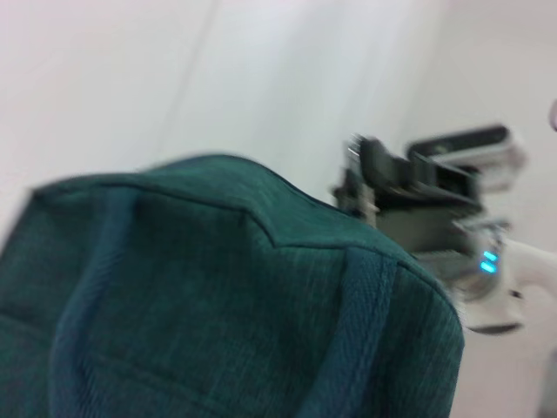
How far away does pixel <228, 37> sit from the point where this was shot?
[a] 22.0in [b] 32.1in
a

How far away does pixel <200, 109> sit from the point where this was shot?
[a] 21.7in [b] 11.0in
a

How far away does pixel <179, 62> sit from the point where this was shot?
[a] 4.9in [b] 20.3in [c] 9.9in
b

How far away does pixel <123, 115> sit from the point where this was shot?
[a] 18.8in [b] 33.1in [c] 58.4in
a

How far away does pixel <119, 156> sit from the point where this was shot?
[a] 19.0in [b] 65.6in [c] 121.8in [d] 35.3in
a

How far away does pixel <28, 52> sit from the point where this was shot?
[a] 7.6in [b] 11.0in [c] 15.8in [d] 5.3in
c

